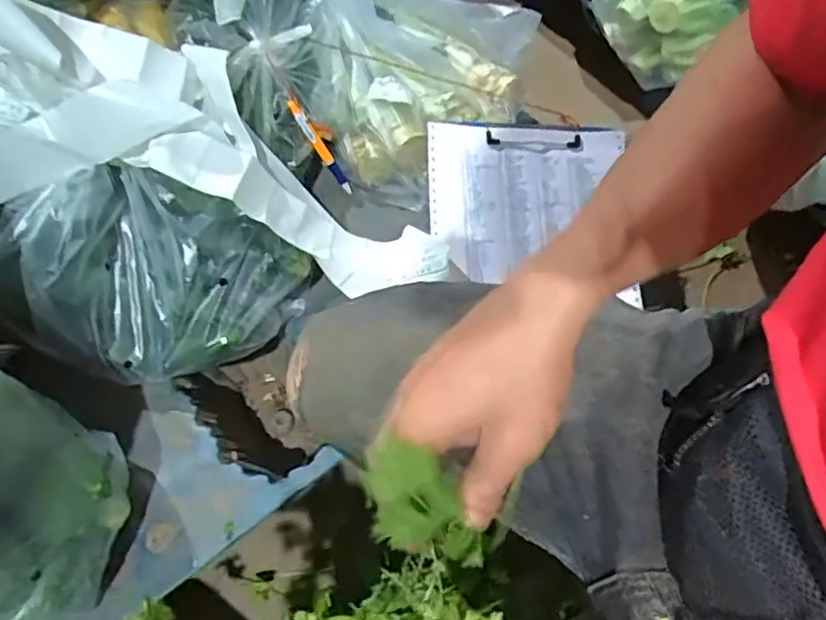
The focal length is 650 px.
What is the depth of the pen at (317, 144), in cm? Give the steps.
Edge pixels: (289, 96), (352, 192)
Actual size across the line of sight ≈ 14.1 cm
Size in the image = √((352 − 289)² + (192 − 96)²) = 115 px
Distance from the camera = focal length × actual size / size in the image = 650 × 14.1 / 115 = 79.7 cm
